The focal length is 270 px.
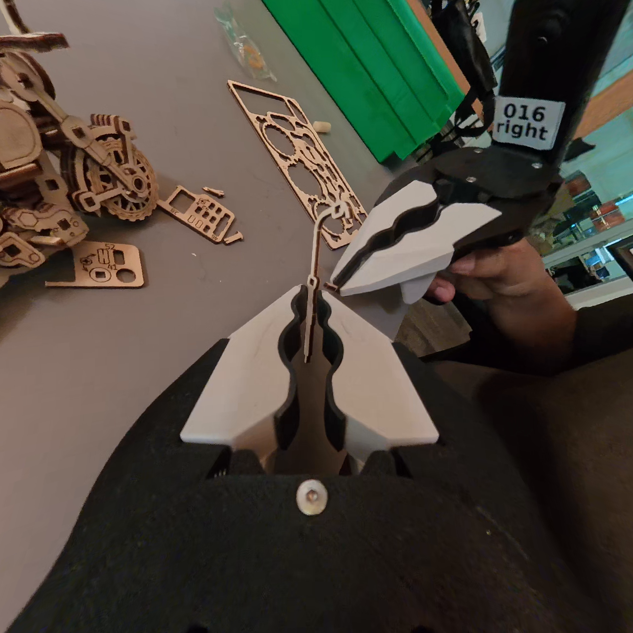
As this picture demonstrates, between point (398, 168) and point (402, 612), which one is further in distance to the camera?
point (398, 168)

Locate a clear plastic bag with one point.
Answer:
(246, 47)

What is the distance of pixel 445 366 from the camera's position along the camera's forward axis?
0.961 feet

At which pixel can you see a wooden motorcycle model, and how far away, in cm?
[103, 178], 11.4 cm

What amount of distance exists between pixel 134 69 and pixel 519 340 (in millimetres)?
410

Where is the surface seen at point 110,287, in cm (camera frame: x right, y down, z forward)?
(-9.0, -1.3, 11.6)

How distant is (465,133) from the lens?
1379 millimetres

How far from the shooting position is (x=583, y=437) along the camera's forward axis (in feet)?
0.503

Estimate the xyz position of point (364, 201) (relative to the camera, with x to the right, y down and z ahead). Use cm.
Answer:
(5.5, -13.0, 30.2)

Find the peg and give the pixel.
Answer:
[329, 286]

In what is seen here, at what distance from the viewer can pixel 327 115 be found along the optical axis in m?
0.327

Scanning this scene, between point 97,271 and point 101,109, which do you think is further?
point 101,109

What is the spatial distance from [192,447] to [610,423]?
0.219m

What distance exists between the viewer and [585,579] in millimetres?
112

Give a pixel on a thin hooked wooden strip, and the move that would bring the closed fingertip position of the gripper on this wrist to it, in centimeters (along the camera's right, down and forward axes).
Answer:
(316, 246), offset (0.0, -2.2, -1.3)

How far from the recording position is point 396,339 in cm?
152.8

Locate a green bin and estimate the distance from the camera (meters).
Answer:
[370,75], 0.315 meters

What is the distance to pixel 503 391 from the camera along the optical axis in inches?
9.46

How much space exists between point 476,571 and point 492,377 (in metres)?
0.268

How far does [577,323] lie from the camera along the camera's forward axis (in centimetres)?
27.4

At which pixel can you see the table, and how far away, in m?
(171, 85), 0.185 m

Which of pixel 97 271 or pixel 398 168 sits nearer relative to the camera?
pixel 97 271

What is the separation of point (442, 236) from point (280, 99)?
0.777ft
